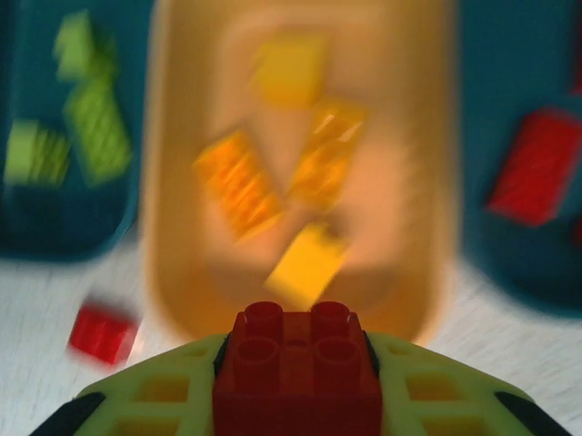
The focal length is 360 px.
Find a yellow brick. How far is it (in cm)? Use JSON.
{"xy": [312, 261], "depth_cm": 21.6}
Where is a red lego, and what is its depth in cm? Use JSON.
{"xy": [296, 376], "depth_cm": 6.3}
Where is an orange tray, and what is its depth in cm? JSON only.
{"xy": [395, 213], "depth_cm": 24.0}
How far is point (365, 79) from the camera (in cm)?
24.6
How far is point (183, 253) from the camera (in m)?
0.232
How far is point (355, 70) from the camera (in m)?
0.247
